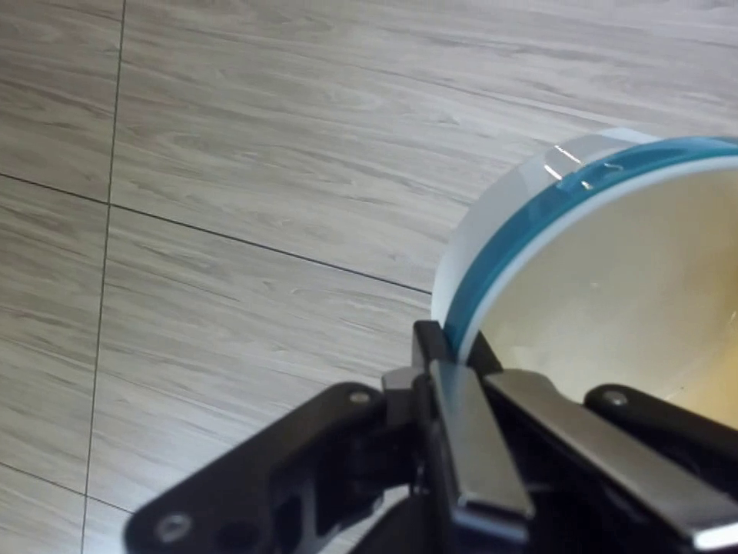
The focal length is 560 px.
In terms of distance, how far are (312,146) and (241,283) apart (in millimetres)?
428

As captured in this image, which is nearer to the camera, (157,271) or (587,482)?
(587,482)

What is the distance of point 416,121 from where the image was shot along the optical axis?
1.357 m

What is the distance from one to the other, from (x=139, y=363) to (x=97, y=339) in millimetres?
154

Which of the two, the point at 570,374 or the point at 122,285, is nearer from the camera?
the point at 570,374

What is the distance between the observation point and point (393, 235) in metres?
1.430

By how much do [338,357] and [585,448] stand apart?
1465 millimetres

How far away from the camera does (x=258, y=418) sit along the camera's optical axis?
5.431 ft

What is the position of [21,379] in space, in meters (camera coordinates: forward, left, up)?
(1.790, 1.133, -0.335)

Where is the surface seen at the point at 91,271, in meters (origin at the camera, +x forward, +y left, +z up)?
(1.638, 0.822, 0.017)

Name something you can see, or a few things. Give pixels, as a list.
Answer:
- teal band (513, 238)

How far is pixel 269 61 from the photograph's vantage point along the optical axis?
54.61 inches

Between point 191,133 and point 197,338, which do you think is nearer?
point 191,133

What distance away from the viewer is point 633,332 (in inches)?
7.86

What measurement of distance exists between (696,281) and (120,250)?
164.8cm

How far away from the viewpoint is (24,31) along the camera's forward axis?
58.72 inches

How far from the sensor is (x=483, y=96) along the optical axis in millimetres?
1316

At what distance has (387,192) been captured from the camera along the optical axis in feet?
4.621
